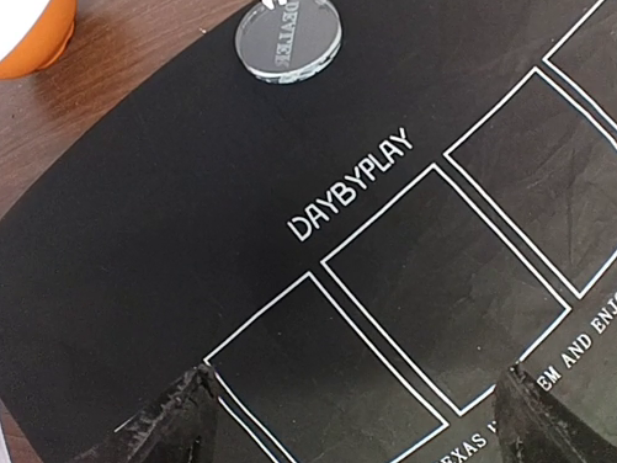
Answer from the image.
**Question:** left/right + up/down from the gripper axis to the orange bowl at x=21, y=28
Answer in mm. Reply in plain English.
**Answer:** To line the gripper up with the orange bowl at x=21, y=28 in its own frame, it should move 230 millimetres to the left and 94 millimetres up.

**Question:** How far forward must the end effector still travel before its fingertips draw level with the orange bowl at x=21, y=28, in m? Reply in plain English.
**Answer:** The approach-axis offset between the TCP and the orange bowl at x=21, y=28 is 0.166 metres.

